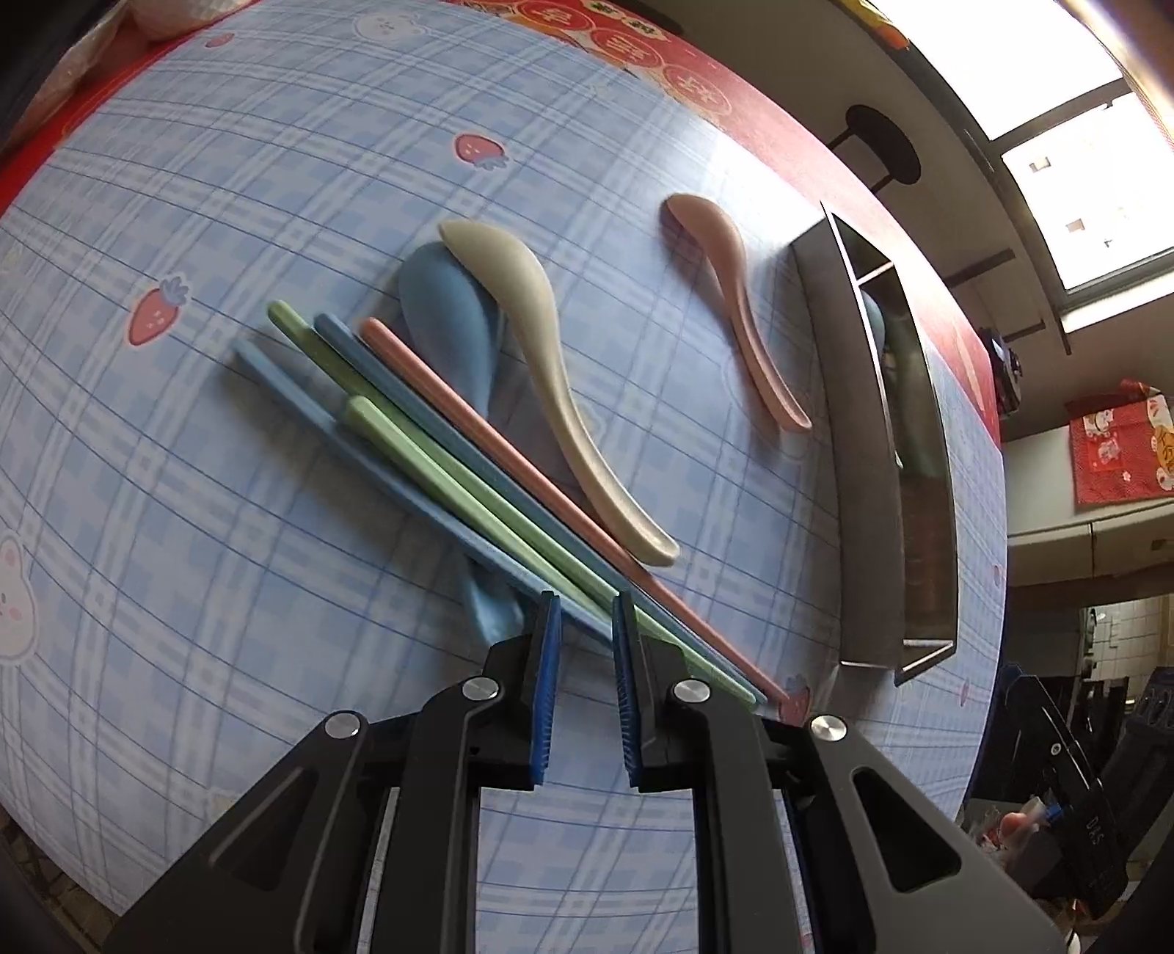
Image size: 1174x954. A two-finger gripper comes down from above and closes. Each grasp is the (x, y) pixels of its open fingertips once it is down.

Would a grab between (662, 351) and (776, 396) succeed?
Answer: No

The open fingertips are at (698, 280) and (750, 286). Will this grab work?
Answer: Yes

